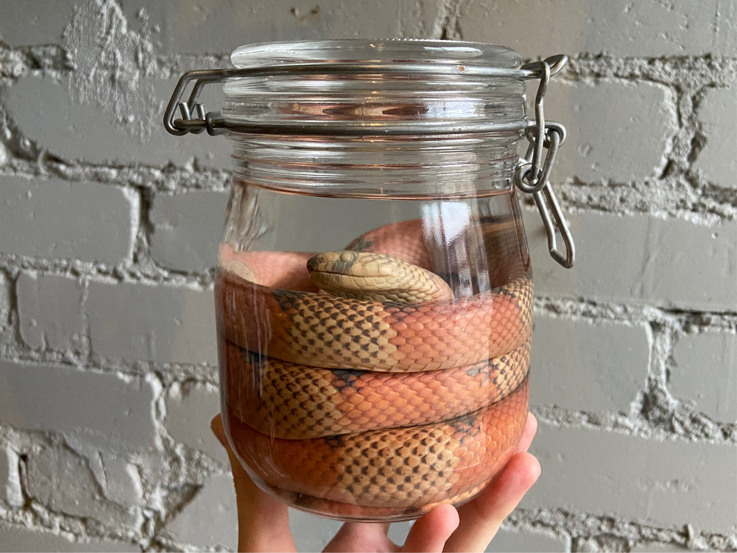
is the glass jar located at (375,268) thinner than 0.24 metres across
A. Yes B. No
A.
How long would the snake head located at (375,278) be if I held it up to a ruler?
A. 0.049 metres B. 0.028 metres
A.
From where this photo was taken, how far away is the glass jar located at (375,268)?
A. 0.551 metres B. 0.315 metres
B.
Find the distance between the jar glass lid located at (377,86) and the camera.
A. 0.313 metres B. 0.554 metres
A.
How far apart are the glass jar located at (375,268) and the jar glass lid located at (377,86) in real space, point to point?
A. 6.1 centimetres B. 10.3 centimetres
A.
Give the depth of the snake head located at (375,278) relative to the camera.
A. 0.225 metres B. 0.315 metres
B.
